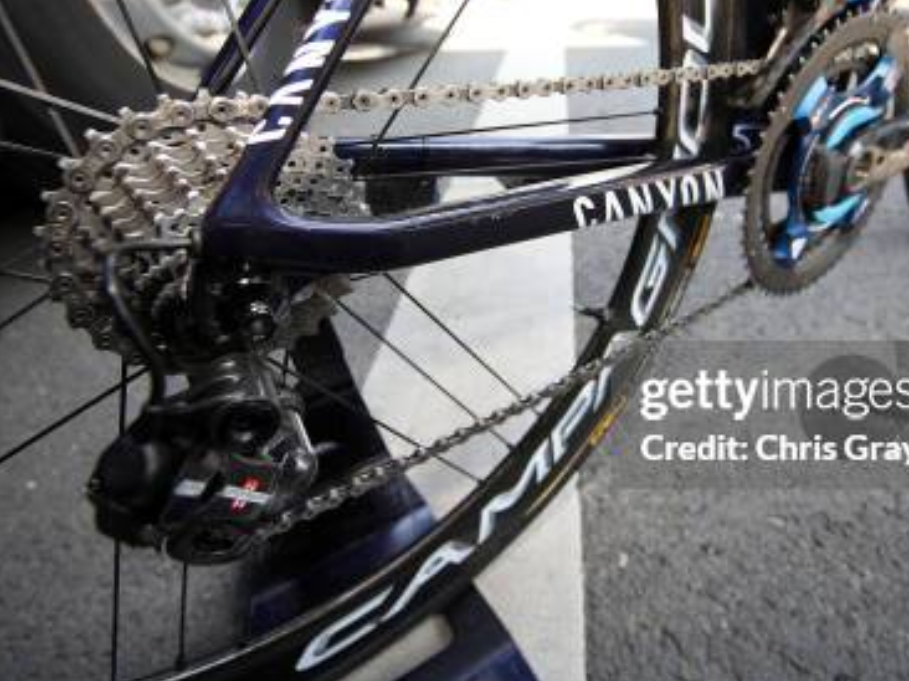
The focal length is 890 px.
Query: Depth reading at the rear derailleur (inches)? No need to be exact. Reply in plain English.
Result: From the viewpoint of this photo, the rear derailleur is 15 inches away.
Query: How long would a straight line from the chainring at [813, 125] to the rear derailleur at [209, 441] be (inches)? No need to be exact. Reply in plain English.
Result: A straight line from the chainring at [813, 125] to the rear derailleur at [209, 441] would be 17 inches long.
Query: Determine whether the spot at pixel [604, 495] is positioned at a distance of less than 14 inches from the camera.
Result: No.
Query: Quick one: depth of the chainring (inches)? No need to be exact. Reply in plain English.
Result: The chainring sits 23 inches from the camera.
